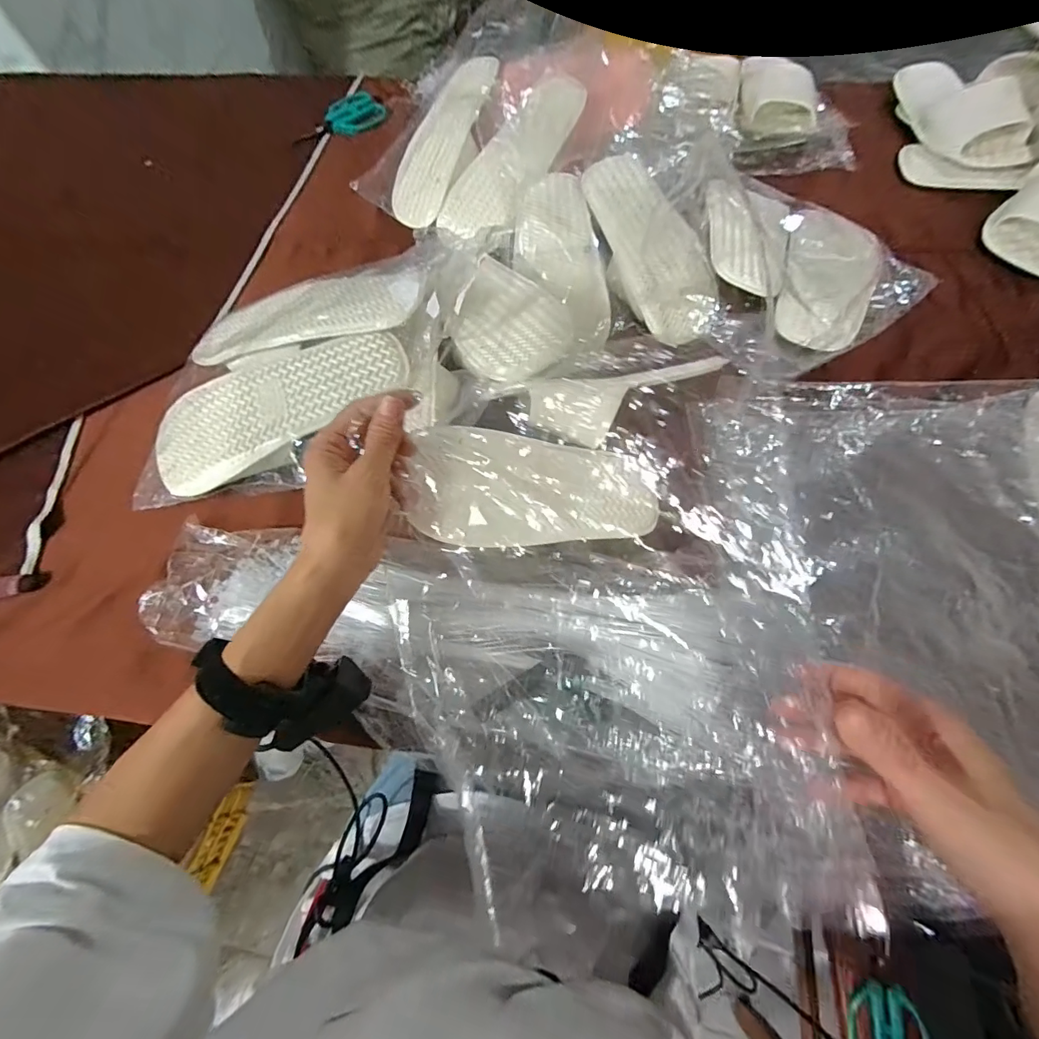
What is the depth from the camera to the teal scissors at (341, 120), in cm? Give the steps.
Opposite edges: (293, 143), (386, 106)
Real span parallel to the image plane ~ 15.4 cm
Span in the image = sqrt((386 - 293)**2 + (143 - 106)**2) = 100 px
Focal length ~ 480 px
Depth = focal length * real span / span in the image = 480 * 15.4 / 100 = 73.9 cm
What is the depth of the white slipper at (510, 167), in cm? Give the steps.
Opposite edges: (574, 78), (458, 237)
Real span parallel to the image plane ~ 23.5 cm
Span in the image = sqrt((574 - 458)**2 + (237 - 78)**2) = 197 px
Depth = focal length * real span / span in the image = 480 * 23.5 / 197 = 57.3 cm
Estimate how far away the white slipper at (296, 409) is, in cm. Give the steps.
Opposite edges: (156, 465), (401, 343)
Real span parallel to the image plane ~ 26.5 cm
Span in the image = sqrt((401 - 156)**2 + (465 - 343)**2) = 274 px
Depth = focal length * real span / span in the image = 480 * 26.5 / 274 = 46.4 cm
